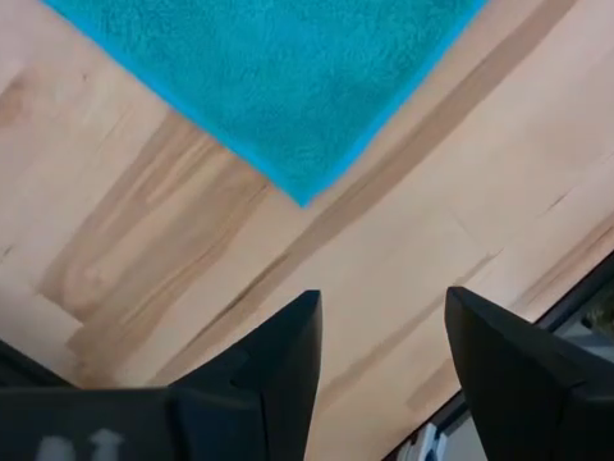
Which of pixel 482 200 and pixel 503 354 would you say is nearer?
pixel 503 354

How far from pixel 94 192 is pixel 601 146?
26.5 cm

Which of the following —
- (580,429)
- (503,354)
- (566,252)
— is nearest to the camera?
(580,429)

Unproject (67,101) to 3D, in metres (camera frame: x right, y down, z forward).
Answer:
(-0.103, -0.055, 0.188)

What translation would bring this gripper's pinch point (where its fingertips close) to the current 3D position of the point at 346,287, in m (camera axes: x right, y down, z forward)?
(0.002, 0.011, 0.117)

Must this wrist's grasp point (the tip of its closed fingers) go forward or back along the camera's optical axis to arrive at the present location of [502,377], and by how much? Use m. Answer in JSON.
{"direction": "back", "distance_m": 0.036}

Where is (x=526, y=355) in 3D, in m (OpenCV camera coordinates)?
(0.036, 0.020, 0.064)

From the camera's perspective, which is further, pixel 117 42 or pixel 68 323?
pixel 68 323

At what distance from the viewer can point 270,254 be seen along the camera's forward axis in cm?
21.5

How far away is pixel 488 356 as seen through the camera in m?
0.077

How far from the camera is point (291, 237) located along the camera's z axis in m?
0.214

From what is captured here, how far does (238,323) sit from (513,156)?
0.566 ft

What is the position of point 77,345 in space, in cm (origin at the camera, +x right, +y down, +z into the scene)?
(-11.6, 5.8, 21.9)

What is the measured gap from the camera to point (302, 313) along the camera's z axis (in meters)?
0.088

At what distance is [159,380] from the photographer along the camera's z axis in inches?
9.01

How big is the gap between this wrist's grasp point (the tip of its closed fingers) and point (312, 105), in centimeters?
11.9

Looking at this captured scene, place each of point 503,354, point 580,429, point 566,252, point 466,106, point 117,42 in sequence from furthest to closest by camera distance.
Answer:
point 566,252
point 466,106
point 117,42
point 503,354
point 580,429

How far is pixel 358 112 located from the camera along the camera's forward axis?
0.653 ft

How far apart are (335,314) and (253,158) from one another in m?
0.095

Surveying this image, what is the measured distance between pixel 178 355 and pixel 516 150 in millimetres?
211

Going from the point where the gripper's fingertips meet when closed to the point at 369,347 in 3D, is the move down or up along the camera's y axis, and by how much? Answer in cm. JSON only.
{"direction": "down", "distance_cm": 4.7}

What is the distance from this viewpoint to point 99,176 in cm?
19.8

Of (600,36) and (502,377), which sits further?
(600,36)

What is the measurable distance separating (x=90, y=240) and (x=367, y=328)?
0.149 meters

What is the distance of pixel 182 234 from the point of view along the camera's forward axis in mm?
209

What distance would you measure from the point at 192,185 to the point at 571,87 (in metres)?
0.201

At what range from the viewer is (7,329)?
0.213 meters
